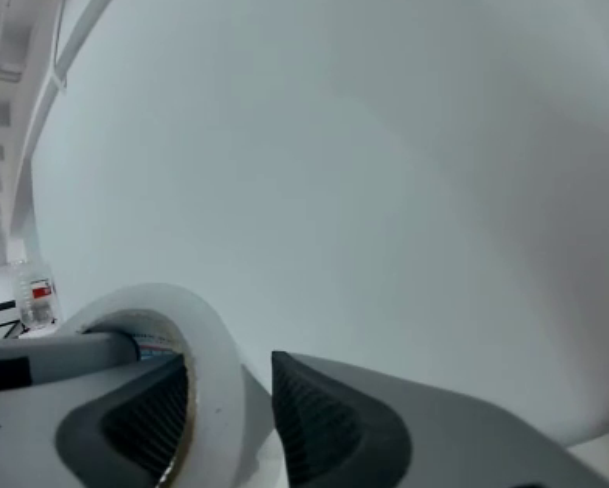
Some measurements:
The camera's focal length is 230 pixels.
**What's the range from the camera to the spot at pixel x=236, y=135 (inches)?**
Around 14.2 inches.

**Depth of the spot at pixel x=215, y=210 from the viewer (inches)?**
Around 15.6 inches.

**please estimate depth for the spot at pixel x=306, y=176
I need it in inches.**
Around 13.1 inches.

